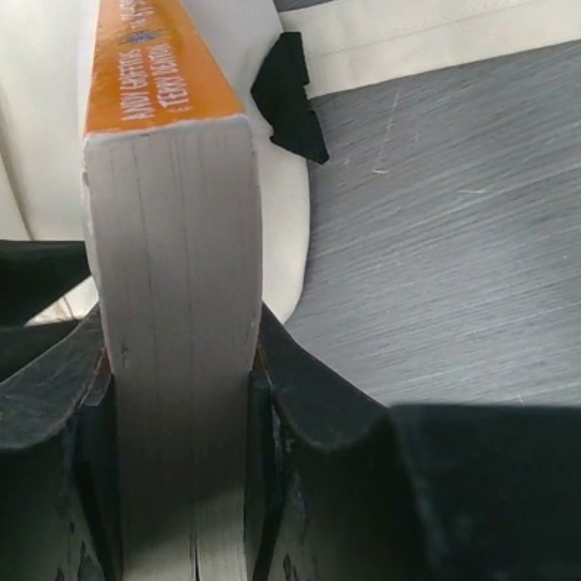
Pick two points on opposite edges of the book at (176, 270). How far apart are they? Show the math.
True size ~ 2.4 cm
Opposite edges: (94, 274), (260, 267)
Apparent size = sqrt((260 - 94)**2 + (274 - 267)**2) = 166 px
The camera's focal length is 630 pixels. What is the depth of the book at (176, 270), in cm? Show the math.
Depth = focal length * true size / apparent size = 630 * 2.4 / 166 = 9.1 cm
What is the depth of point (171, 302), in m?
0.09
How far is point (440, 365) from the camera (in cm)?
34.8
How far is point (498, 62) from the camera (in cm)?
31.0
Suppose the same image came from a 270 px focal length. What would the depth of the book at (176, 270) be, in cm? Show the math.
Depth = focal length * true size / apparent size = 270 * 2.4 / 166 = 3.9 cm
